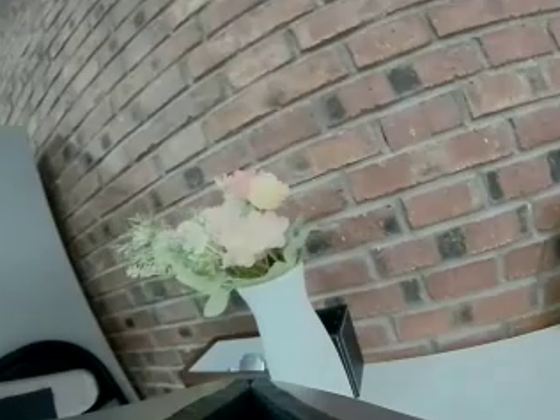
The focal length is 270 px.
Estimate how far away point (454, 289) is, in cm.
34.0
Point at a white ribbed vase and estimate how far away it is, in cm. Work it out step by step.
Location: (300, 353)
Edges: (265, 354), (324, 330)
Size in pixels = sqrt((324 - 265)^2 + (354 - 330)^2) = 64 px
Physical size ≈ 7.5 cm
Depth = focal length * physical size / size in pixels = 270 * 7.5 / 64 = 31.6 cm
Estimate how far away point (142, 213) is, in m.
0.546
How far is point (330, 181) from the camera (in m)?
0.377
